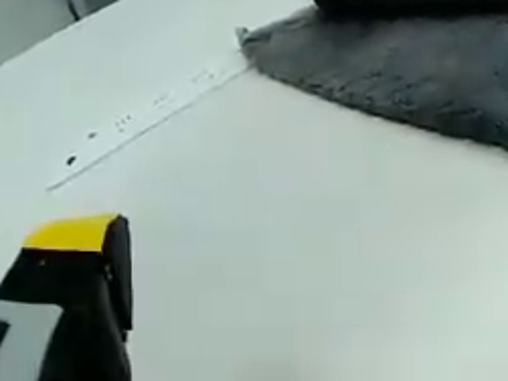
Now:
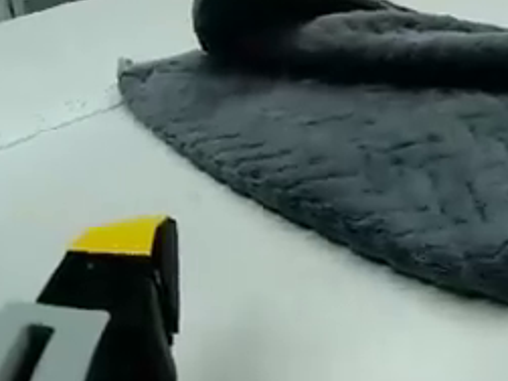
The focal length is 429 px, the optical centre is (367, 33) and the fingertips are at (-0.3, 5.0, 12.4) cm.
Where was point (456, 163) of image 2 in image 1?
out of view
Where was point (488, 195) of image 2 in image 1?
out of view
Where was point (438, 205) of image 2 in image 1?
out of view
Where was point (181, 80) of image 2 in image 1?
[303, 36]
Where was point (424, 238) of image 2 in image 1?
out of view
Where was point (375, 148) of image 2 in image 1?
[500, 66]
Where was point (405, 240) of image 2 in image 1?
out of view
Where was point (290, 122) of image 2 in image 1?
[421, 55]
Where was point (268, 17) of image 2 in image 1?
out of view
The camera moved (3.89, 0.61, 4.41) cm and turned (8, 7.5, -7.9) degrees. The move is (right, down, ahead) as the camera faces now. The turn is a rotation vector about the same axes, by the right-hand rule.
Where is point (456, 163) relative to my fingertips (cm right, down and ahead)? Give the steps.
In image 1: out of view, so can't triangulate
Estimated depth: about 20.0 cm
Right of the camera: about 4.3 cm
Down from the camera: about 6.3 cm
Offset = (right, down, depth) - fingertips = (4.3, 6.3, 20.0) - (-0.3, 5.0, 12.4) = (4.6, 1.3, 7.6) cm
Between the fingers? no
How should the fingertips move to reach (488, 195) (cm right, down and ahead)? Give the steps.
In image 1: out of view, so can't triangulate
Estimated depth: about 17.4 cm
Right of the camera: about 5.3 cm
Down from the camera: about 7.1 cm
Offset = (right, down, depth) - fingertips = (5.3, 7.1, 17.4) - (-0.3, 5.0, 12.4) = (5.6, 2.1, 5.0) cm
Between the fingers? no
